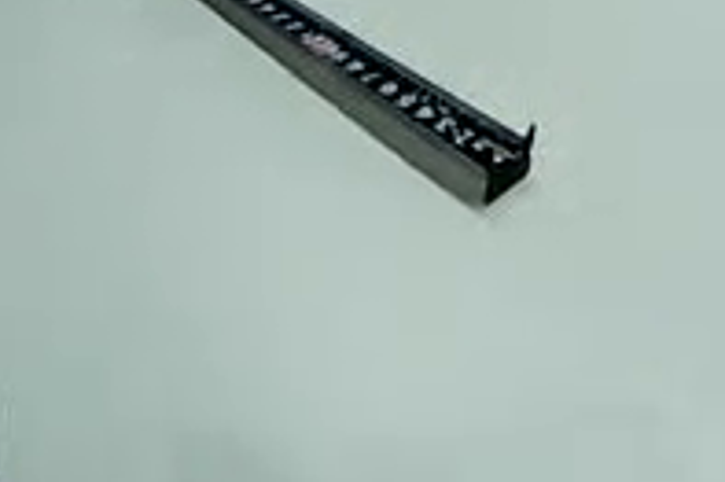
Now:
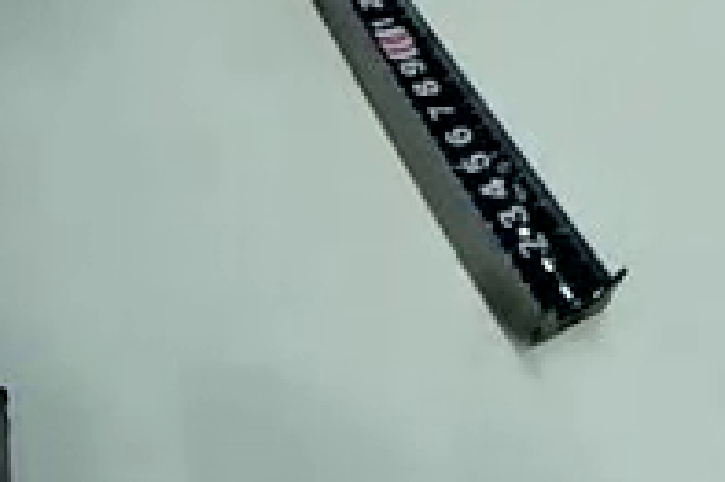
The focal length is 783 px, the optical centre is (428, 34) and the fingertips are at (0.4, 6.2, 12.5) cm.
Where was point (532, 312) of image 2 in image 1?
[478, 184]
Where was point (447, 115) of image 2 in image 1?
[375, 78]
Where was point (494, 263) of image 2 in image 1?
[440, 158]
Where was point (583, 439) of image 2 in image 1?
[535, 275]
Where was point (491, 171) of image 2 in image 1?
[418, 102]
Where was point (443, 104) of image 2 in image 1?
[370, 72]
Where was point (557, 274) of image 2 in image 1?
[487, 150]
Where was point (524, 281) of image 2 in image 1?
[470, 164]
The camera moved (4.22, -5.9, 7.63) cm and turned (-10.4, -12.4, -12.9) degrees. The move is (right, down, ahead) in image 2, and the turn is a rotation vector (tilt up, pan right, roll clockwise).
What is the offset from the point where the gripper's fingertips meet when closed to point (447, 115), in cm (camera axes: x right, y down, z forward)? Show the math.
Match in image 1: (375, 78)
Lens distortion: small
Without the rotation = (375, 78) rotated by (10.4, 12.4, 12.9) degrees = (552, -58)
Disparity in y = -58 - 115 = -173 px
Pixels from centre = -58 - 34 = -92 px
Depth = (focal length * move down - pixels from centre * move ahead) / disparity = (783 * (-5.9) - (-92) * 7.63) / (-173) = (-4619.7 - (-701.96)) / (-173) = -3917.74 / (-173) = 22.6 cm
Right of the camera = (x - centre x) * depth / focal length = (447 - 428) * 22.6 / 783 = 0.5 cm
Down from the camera = (y - centre y) * depth / focal length = (115 - 34) * 22.6 / 783 = 2.3 cm
From the fingertips = (right, down, depth) - fingertips = (0.5, 2.3, 22.6) - (0.4, 6.2, 12.5) = (0.1, -3.9, 10.1) cm
Between the fingers? no
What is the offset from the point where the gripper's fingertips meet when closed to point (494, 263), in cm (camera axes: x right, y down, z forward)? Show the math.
Match in image 1: (440, 158)
Lens distortion: small
Without the rotation = (440, 158) rotated by (10.4, 12.4, 12.9) degrees = (598, 36)
Disparity in y = 36 - 263 = -227 px
Pixels from centre = 36 - 34 = 2 px
Depth = (focal length * move down - pixels from centre * move ahead) / disparity = (783 * (-5.9) - 2 * 7.63) / (-227) = (-4619.7 - 15.26) / (-227) = -4634.96 / (-227) = 20.4 cm
Right of the camera: about 1.8 cm
Down from the camera: about 6.1 cm
From the fingertips = (right, down, depth) - fingertips = (1.8, 6.1, 20.4) - (0.4, 6.2, 12.5) = (1.4, -0.1, 7.9) cm
Between the fingers? no
